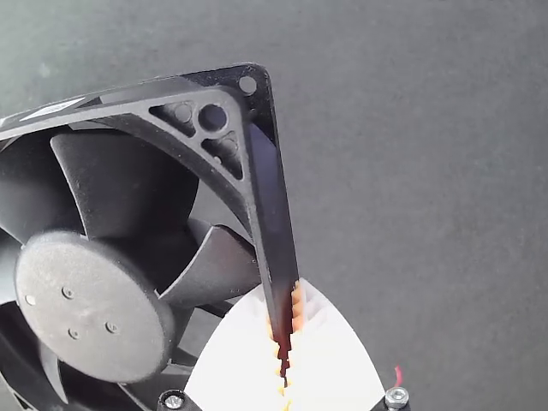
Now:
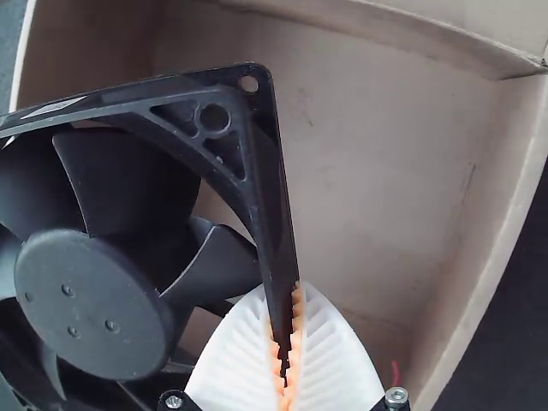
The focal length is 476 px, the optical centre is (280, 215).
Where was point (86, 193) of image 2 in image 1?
moved
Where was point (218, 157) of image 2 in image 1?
moved
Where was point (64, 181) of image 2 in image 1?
moved
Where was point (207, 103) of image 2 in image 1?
moved
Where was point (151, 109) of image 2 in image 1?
moved
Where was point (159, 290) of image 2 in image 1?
moved
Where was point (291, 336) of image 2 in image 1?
moved
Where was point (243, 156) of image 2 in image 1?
moved
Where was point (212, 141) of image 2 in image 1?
moved
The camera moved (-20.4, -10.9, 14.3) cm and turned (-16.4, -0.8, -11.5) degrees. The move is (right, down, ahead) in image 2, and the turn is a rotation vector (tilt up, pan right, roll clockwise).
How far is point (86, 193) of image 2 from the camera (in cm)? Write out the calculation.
Match in image 1: it moved, so can't triangulate
Depth: about 11.6 cm
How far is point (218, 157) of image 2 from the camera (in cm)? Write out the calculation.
Match in image 1: it moved, so can't triangulate
Depth: about 10.5 cm
